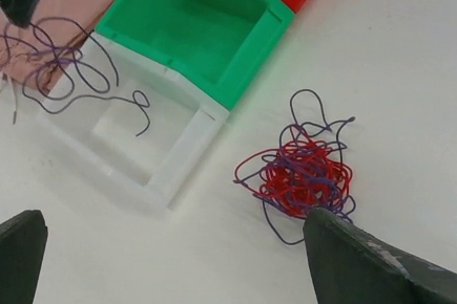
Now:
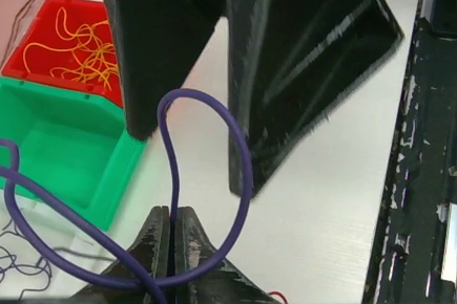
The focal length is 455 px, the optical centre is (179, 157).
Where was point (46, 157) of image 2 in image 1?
[186, 36]
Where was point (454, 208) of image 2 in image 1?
out of view
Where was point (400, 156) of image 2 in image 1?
out of view
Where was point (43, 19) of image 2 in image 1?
out of view
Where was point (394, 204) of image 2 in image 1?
out of view
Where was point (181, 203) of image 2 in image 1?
[311, 96]
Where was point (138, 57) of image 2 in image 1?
moved
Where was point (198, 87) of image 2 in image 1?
out of view
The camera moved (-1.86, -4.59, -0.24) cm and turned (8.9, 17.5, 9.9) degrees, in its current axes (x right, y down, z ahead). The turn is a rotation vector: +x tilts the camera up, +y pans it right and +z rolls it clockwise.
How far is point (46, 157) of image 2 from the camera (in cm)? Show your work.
Match in image 1: (186, 36)
Lens distortion: small
With the camera's turn undone = (186, 36) rotated by (-8.9, -17.5, -9.9) degrees = (30, 118)
Shift in y = 118 - 157 = -39 px
Pixels from centre = 118 - 157 = -39 px
Depth = (focal length · move down - pixels from centre · move ahead) / shift = (455 · (-4.59) - (-39) · (-0.24)) / (-39) = (-2088.45 - 9.36) / (-39) = -2097.81 / (-39) = 53.8 cm
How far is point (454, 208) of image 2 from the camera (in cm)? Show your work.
Match in image 1: out of view, so can't triangulate
Depth ≈ 40.1 cm
